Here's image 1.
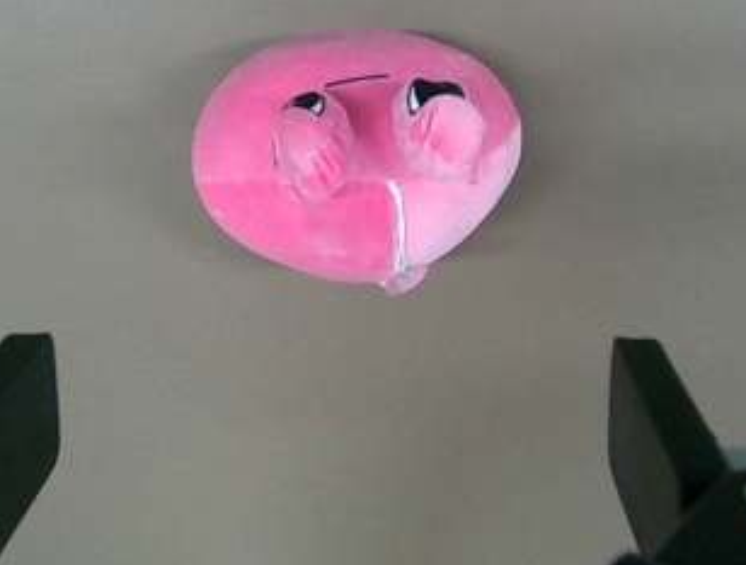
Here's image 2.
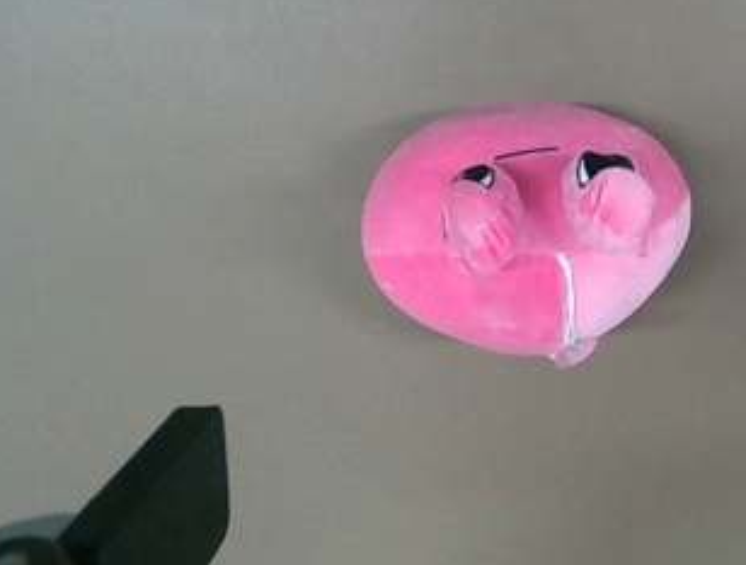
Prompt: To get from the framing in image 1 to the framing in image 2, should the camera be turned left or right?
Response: left

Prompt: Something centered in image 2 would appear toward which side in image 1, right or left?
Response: left

